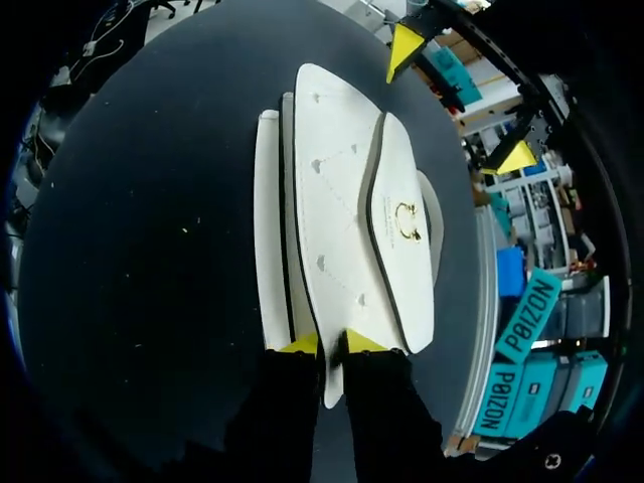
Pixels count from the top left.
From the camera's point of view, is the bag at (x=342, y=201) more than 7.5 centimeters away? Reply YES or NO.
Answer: YES
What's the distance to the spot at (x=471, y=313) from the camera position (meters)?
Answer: 0.364 meters
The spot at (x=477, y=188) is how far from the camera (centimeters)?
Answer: 173.0 centimeters
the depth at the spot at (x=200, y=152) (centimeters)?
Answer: 11.0 centimeters
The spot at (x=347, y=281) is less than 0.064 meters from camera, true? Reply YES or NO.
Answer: NO
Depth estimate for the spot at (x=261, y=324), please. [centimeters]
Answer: 12.4 centimeters
